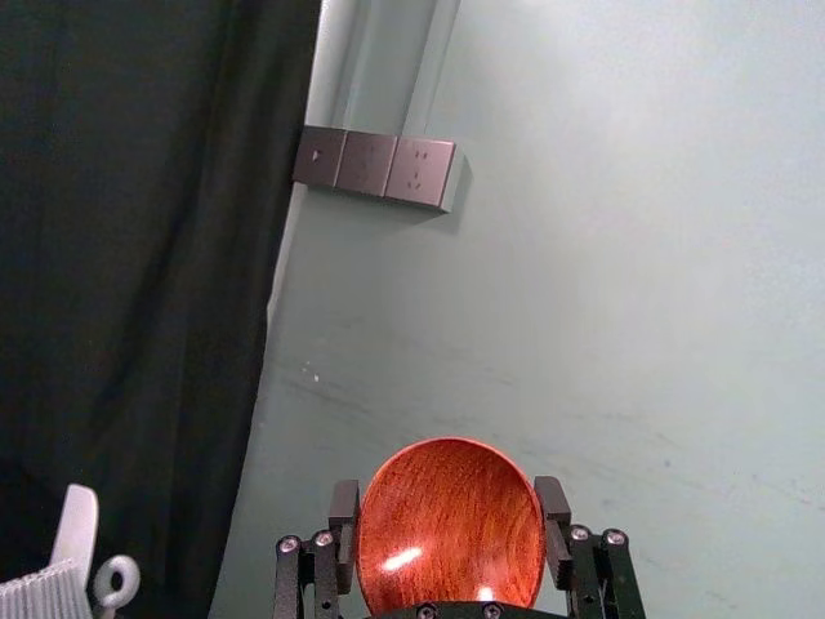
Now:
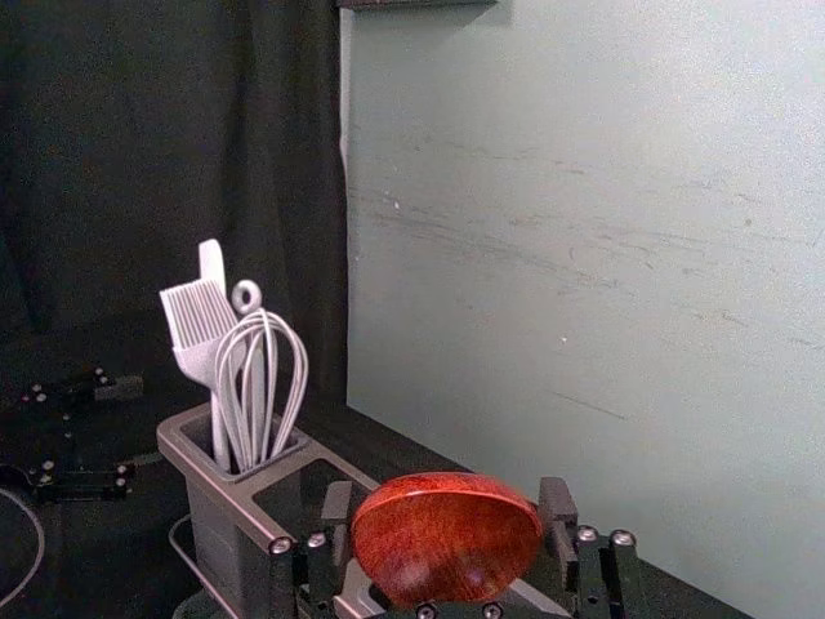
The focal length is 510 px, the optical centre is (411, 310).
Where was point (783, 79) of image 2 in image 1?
[695, 338]
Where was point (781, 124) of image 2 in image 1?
[695, 377]
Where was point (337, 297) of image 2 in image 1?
[230, 466]
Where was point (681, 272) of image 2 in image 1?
[601, 503]
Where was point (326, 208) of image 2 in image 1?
[239, 368]
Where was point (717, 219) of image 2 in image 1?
[638, 455]
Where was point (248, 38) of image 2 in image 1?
[194, 189]
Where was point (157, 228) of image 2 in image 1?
[31, 367]
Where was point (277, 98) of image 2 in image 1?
[211, 250]
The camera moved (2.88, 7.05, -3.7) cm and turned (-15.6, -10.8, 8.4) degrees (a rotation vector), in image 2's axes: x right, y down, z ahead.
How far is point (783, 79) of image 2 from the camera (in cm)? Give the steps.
Match in image 1: (695, 338)
Lens distortion: small
Without the rotation = (695, 338) rotated by (15.6, 10.8, -8.4) degrees = (842, 133)
Shift in x = 842 - 783 = 59 px
Pixels from centre = 842 - 411 = 431 px
Depth = (focal length * move right - pixels from centre * move ahead) / shift = (510 * 2.88 - 431 * (-3.7)) / 59 = (1468.8 - (-1594.7)) / 59 = 3063.5 / 59 = 51.9 cm
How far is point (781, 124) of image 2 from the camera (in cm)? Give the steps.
Match in image 1: (695, 377)
Lens distortion: small
Without the rotation = (695, 377) rotated by (15.6, 10.8, -8.4) degrees = (840, 180)
Shift in x = 840 - 781 = 59 px
Pixels from centre = 840 - 411 = 429 px
Depth = (focal length * move right - pixels from centre * move ahead) / shift = (510 * 2.88 - 429 * (-3.7)) / 59 = (1468.8 - (-1587.3)) / 59 = 3056.1 / 59 = 51.8 cm
